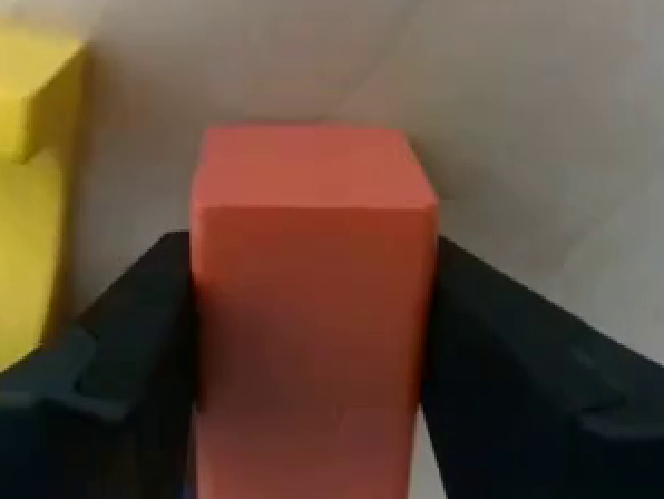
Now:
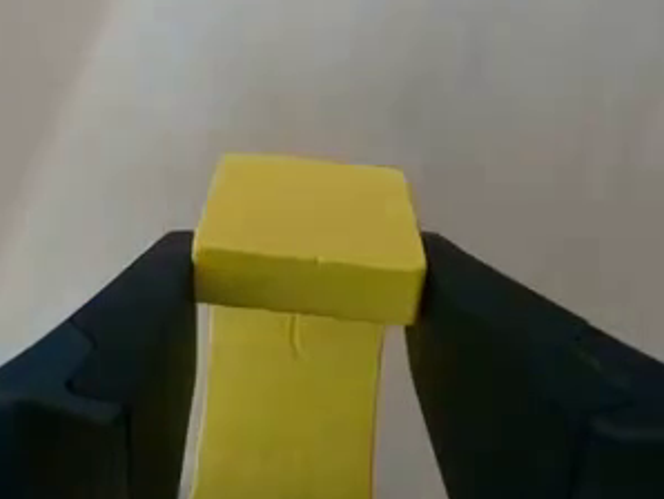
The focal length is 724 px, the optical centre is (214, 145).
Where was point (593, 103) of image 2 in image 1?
out of view
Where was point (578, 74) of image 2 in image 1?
out of view
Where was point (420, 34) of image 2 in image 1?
out of view
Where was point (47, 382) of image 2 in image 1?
on the gripper
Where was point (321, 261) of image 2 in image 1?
moved
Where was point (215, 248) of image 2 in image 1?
moved
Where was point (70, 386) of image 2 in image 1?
on the gripper
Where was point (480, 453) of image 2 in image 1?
on the gripper
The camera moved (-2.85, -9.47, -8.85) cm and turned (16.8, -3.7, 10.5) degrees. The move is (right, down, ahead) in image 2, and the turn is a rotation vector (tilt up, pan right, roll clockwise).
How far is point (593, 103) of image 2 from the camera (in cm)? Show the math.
In image 1: out of view, so can't triangulate
Depth by eye ≈ 18.6 cm
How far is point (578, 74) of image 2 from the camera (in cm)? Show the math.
In image 1: out of view, so can't triangulate
Depth by eye ≈ 18.6 cm
